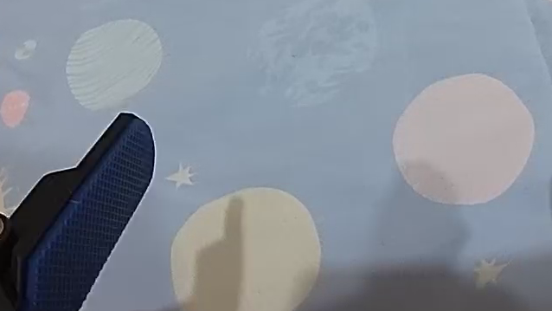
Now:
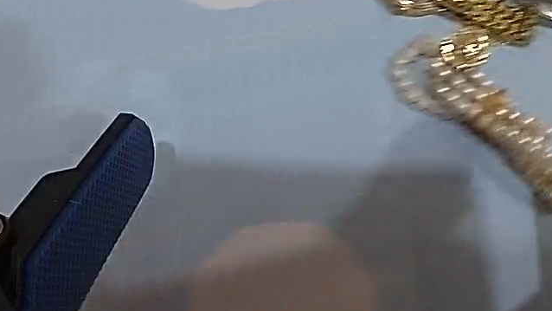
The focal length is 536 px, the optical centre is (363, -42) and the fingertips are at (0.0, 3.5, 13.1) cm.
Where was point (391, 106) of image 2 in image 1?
out of view
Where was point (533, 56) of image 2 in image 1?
out of view
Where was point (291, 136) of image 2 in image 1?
[457, 22]
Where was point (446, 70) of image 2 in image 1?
out of view
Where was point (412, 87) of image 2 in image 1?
out of view
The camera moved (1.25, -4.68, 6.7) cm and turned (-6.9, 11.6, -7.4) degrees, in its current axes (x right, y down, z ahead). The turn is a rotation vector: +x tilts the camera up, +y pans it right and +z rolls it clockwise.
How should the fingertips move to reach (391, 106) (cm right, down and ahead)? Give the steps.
Same point in image 1: out of view, so can't triangulate
Estimated depth ≈ 14.7 cm
Right of the camera = (x − centre x) × depth / focal length = (391 − 363) × 14.7 / 536 = 0.8 cm
Down from the camera = (y − centre y) × depth / focal length = (106 − (-42)) × 14.7 / 536 = 4.1 cm
From the fingertips = (right, down, depth) − fingertips = (0.8, 4.1, 14.7) − (0.0, 3.5, 13.1) = (0.8, 0.6, 1.6) cm
Is that point where the fingertips would close? maybe
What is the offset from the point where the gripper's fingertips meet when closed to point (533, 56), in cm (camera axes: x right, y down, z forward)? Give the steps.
Same point in image 1: out of view, so can't triangulate
Estimated depth ≈ 15.9 cm
Right of the camera ≈ 5.3 cm
Down from the camera ≈ 3.1 cm
From the fingertips = (right, down, depth) − fingertips = (5.3, 3.1, 15.9) − (0.0, 3.5, 13.1) = (5.3, -0.4, 2.8) cm
Is that point where the fingertips would close? no
